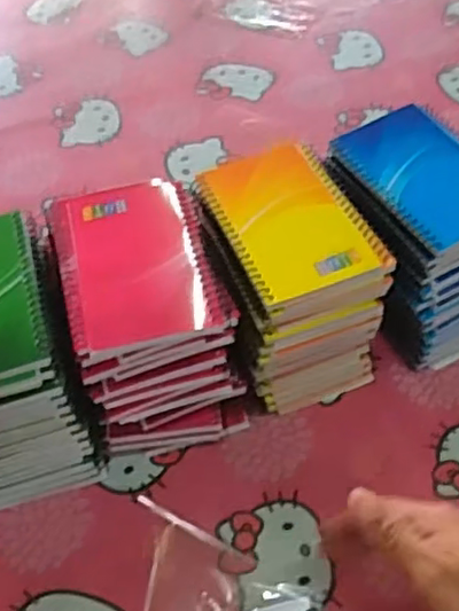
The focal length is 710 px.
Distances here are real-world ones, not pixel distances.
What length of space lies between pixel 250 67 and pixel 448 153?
0.377 m

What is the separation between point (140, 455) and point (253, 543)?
0.356 ft

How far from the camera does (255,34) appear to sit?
0.871m

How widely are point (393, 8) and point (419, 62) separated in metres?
0.120

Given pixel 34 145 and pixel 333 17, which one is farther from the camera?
pixel 333 17

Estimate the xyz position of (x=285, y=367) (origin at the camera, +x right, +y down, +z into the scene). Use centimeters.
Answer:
(4.0, 4.5, 50.9)

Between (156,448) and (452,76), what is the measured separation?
54.5 centimetres

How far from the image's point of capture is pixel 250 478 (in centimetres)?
51.6

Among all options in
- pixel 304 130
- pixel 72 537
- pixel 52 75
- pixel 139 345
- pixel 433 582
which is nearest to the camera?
pixel 433 582

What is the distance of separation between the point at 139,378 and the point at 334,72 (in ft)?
1.655

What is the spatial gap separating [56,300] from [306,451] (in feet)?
0.700

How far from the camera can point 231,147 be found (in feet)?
2.455

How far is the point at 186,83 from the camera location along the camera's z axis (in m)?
0.815

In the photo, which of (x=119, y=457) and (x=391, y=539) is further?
(x=119, y=457)

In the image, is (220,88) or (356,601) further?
(220,88)

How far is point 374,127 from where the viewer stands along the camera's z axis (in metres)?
0.534

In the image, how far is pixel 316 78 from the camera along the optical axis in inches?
31.94

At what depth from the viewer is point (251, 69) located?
82.6cm

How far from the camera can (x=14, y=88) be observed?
82.7cm

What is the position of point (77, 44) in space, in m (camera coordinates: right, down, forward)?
(-0.184, -0.317, 0.882)

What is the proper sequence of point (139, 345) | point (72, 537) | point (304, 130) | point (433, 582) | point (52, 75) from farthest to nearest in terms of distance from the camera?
1. point (52, 75)
2. point (304, 130)
3. point (72, 537)
4. point (139, 345)
5. point (433, 582)

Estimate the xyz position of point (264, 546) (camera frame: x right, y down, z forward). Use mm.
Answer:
(24, 167, 486)

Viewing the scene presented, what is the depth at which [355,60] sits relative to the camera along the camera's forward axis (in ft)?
2.711
